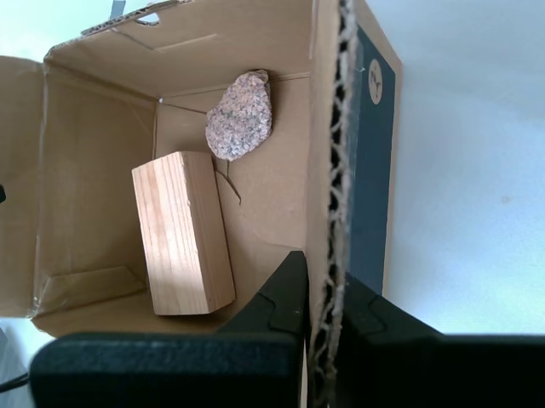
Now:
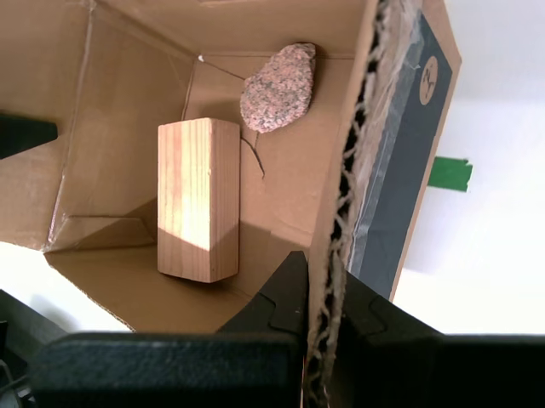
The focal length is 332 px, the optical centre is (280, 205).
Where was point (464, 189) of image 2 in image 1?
out of view
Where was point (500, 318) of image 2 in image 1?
out of view
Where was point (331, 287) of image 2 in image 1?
on the gripper
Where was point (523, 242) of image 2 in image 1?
out of view
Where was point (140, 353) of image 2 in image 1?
on the gripper
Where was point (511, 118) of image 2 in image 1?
out of view
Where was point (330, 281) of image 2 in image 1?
on the gripper
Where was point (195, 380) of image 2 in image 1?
on the gripper
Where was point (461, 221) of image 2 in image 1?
out of view
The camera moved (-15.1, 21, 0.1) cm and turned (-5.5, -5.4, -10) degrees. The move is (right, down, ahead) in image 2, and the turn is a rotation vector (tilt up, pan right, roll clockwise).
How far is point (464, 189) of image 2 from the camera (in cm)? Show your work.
Same point in image 1: out of view, so can't triangulate
Depth ≈ 22.0 cm
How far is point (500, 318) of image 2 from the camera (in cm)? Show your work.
Same point in image 1: out of view, so can't triangulate
Depth ≈ 21.0 cm
